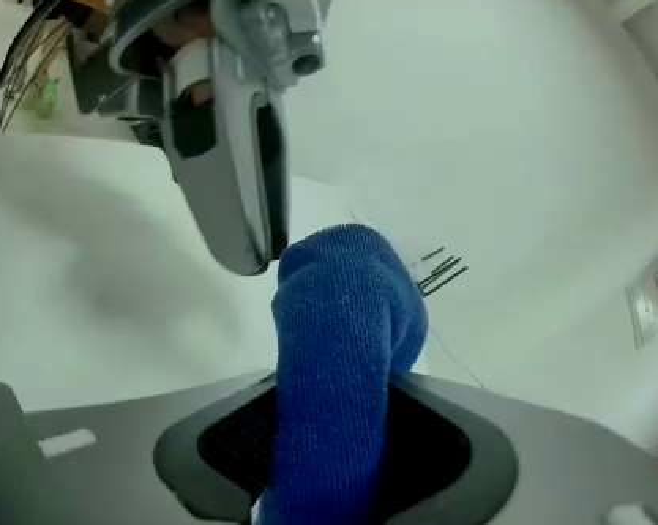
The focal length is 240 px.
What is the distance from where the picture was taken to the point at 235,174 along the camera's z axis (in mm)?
95

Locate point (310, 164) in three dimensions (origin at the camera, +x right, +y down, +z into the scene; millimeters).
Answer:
(-88, -441, 1026)

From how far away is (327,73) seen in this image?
88.9 centimetres

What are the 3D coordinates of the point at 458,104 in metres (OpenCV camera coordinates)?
(0.532, -0.653, 0.797)

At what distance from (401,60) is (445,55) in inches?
7.62

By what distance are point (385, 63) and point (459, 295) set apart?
1054mm

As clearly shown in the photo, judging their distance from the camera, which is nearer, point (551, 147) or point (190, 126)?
point (190, 126)

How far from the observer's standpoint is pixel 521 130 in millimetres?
749

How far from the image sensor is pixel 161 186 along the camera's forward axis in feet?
0.797

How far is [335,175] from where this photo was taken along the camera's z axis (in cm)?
101.3

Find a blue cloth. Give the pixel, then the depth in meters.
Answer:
(340, 364), 0.083 meters

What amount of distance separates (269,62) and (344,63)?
3.555ft

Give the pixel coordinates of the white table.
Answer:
(29,301)

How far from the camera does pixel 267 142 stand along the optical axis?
15.1 cm

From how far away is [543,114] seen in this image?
0.696 m

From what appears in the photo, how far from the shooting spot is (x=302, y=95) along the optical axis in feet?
3.100

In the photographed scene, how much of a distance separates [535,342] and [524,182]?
71.4 centimetres

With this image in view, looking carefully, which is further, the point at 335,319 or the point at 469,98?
the point at 469,98

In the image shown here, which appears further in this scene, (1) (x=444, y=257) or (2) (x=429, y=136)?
(1) (x=444, y=257)
